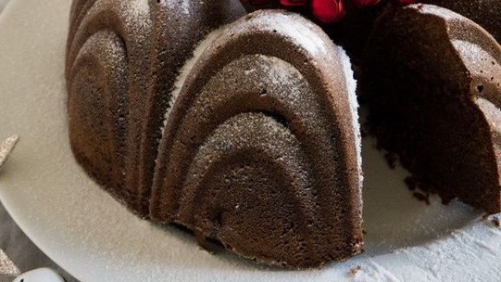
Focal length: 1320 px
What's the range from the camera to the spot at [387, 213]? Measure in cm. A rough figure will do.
Close to 61 cm.
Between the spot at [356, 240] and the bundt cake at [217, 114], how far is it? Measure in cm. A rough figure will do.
Looks like 8 cm.
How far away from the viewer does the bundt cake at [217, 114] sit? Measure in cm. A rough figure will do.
57 cm, roughly.
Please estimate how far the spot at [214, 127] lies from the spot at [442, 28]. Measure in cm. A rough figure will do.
Somewhere around 11 cm.
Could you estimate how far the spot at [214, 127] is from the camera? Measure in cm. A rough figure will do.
Depth: 57 cm.
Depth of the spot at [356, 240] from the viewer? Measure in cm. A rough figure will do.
I'd estimate 57 cm.
